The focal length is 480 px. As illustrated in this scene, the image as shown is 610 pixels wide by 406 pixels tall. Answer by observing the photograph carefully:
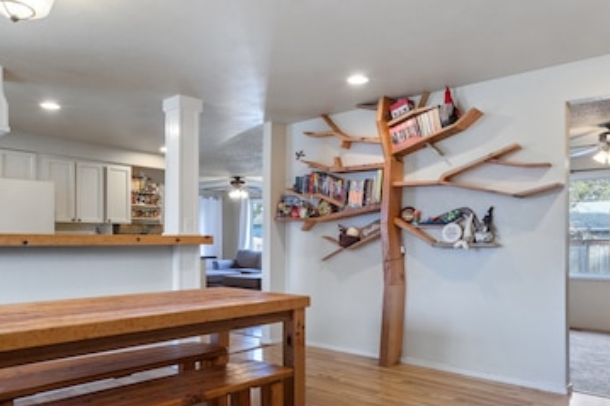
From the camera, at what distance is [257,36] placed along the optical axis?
295cm

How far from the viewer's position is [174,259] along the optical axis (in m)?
3.65

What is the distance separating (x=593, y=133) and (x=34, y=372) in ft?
17.4

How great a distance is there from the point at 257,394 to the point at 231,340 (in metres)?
1.91

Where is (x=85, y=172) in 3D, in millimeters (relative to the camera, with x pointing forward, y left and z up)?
(5841, 2704, 363)

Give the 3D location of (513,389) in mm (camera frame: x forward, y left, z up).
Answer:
(3371, -1455, -1318)

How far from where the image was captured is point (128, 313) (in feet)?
5.87

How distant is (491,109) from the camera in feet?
12.4

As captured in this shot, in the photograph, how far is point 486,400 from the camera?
3129 mm

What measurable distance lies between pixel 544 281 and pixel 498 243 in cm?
40

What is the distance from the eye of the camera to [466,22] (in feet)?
9.23

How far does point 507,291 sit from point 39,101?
13.6ft

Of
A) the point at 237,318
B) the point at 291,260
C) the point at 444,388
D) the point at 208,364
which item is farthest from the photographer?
the point at 291,260

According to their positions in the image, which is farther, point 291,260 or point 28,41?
point 291,260

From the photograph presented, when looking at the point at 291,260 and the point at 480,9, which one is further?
the point at 291,260

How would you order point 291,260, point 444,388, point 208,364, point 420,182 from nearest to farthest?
point 208,364
point 444,388
point 420,182
point 291,260

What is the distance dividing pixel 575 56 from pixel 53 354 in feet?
11.4

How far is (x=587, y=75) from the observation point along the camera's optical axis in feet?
11.1

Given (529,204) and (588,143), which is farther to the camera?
(588,143)

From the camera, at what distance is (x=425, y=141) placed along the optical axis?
3.88m

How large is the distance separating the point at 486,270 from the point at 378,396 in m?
1.31

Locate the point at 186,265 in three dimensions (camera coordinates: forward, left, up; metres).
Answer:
(3.66, 0.93, -0.49)

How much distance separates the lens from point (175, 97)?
13.3ft
